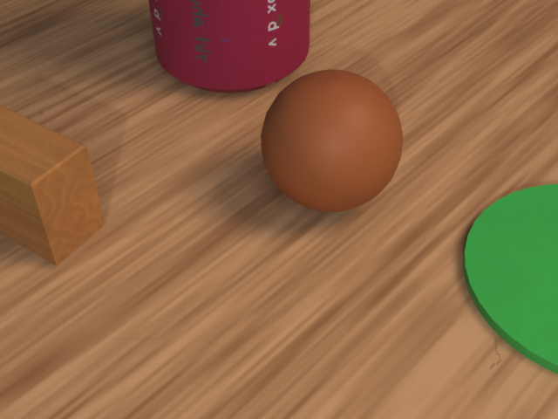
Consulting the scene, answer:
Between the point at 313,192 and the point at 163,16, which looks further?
the point at 163,16

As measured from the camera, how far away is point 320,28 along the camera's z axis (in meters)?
0.405

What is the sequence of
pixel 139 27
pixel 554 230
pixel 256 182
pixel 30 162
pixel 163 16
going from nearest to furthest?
pixel 30 162, pixel 554 230, pixel 256 182, pixel 163 16, pixel 139 27

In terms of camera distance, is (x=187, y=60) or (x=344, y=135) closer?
(x=344, y=135)

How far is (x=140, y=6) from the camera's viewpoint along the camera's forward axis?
424 millimetres

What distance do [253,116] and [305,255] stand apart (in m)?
0.090

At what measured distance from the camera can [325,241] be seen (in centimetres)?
29.1

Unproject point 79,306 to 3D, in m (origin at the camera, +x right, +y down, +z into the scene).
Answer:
(-0.071, 0.035, 0.268)

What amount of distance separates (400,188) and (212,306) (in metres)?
0.097

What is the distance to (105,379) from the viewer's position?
0.808 ft

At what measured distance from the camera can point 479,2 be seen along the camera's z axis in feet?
1.392

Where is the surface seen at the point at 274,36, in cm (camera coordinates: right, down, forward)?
(-0.2, -7.8, 34.2)

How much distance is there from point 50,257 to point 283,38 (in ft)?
0.479

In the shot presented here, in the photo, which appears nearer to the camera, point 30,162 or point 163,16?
point 30,162

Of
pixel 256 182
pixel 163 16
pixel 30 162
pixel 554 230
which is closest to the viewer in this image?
pixel 30 162

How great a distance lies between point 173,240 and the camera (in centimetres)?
29.2

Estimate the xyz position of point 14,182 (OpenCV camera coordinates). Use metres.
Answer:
(-0.091, -0.009, 0.260)

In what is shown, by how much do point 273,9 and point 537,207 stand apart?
0.461ft

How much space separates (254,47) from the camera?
340 millimetres

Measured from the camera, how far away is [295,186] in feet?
0.908

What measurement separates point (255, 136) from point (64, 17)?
5.99 inches

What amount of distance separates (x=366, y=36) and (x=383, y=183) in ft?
0.472

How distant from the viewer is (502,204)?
29.9 centimetres
